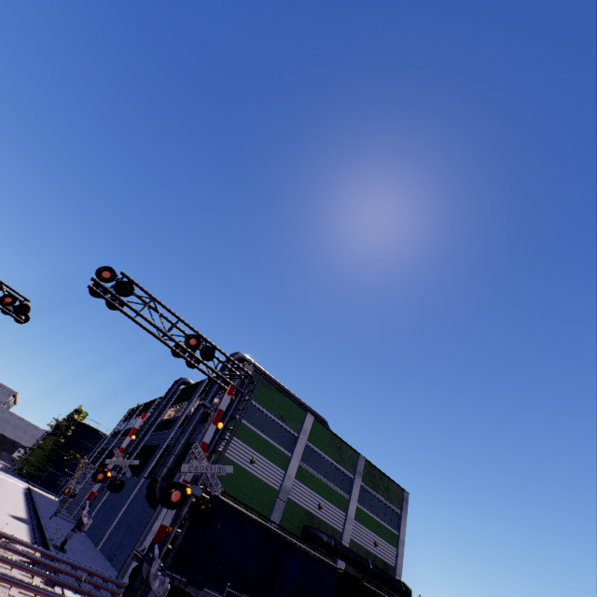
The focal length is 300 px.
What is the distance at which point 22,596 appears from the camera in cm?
875

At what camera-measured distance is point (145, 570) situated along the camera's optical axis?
29.3ft

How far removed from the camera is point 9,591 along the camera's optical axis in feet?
28.1

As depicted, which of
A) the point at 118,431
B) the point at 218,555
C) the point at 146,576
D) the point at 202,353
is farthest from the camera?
the point at 118,431

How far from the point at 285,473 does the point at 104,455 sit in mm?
33063

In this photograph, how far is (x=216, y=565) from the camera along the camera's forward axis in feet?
50.4

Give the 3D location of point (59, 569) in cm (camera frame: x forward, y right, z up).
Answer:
(1227, -983, -1113)

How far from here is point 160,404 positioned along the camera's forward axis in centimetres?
3403

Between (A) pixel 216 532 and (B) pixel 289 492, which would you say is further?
(B) pixel 289 492

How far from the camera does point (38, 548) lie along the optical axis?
44.3 feet

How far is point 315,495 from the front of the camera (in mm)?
26344

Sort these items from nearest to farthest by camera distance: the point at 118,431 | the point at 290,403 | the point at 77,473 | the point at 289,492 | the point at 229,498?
the point at 229,498, the point at 289,492, the point at 290,403, the point at 77,473, the point at 118,431

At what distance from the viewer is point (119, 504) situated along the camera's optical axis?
83.1 ft

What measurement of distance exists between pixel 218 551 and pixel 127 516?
11489 mm

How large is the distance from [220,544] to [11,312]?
17.4 metres

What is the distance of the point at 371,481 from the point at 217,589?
20.5 meters

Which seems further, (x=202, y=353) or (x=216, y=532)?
(x=216, y=532)

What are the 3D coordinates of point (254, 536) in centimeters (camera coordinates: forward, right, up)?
(1703, -253, -1360)

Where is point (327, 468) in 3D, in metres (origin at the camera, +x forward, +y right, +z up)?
(28.36, 2.79, -16.17)

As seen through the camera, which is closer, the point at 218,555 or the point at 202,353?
the point at 202,353

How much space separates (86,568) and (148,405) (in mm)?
33777

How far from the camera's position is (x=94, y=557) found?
18.7m

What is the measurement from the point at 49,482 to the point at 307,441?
201 ft
